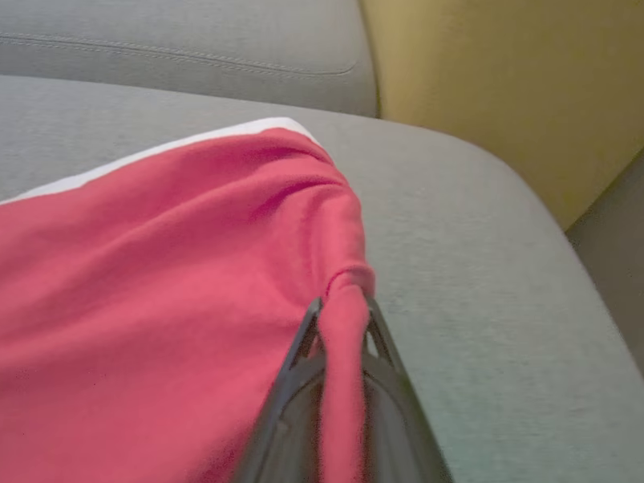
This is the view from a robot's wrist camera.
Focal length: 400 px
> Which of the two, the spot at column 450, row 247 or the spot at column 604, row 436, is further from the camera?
The spot at column 450, row 247.
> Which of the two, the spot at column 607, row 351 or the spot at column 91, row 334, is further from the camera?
The spot at column 607, row 351.
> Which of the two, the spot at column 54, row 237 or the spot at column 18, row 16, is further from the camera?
The spot at column 18, row 16.
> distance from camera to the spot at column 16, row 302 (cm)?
16.0 centimetres.
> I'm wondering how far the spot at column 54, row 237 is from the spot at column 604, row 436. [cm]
26.7 centimetres.
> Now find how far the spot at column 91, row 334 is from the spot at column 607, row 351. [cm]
26.2 centimetres.
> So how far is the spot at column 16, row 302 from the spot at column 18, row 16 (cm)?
39.6 centimetres.
